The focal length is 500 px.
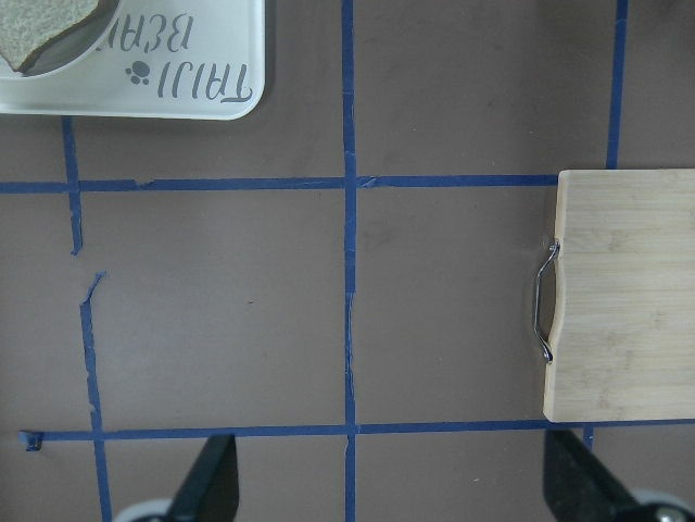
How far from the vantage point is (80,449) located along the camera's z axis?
1.589ft

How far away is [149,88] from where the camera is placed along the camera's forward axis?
0.428 metres

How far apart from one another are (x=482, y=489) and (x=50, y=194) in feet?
1.632

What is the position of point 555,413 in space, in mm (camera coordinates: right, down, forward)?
(193, 150, 481)

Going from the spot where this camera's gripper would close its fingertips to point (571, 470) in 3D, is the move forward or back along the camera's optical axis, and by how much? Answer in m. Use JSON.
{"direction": "back", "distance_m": 0.032}

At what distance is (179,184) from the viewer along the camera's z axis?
444 millimetres

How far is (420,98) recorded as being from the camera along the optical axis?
439 mm

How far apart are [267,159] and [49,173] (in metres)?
0.191

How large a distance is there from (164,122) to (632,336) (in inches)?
18.36

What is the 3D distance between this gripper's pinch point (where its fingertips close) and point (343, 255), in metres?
0.309

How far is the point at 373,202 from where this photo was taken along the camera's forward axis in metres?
0.454

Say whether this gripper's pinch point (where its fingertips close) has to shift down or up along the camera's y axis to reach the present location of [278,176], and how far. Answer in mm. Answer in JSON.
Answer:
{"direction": "up", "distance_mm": 132}

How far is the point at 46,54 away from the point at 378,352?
0.372 metres

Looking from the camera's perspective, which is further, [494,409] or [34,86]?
[494,409]

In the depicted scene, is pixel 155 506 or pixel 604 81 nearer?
pixel 604 81

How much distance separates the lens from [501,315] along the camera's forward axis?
47.6 centimetres

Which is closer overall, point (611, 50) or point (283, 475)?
point (611, 50)

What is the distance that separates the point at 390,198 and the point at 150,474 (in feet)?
1.169

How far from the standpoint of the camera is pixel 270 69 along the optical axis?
16.95 inches

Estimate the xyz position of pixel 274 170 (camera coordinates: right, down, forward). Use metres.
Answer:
(-0.071, -0.077, 0.446)

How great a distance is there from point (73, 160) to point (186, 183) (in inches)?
3.89

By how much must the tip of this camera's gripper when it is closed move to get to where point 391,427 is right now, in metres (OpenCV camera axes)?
(0.026, 0.107, 0.333)

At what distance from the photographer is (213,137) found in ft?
1.440

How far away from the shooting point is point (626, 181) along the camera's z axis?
0.444 metres

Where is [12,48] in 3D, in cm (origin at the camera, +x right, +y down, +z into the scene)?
(-25.7, -15.7, 37.4)
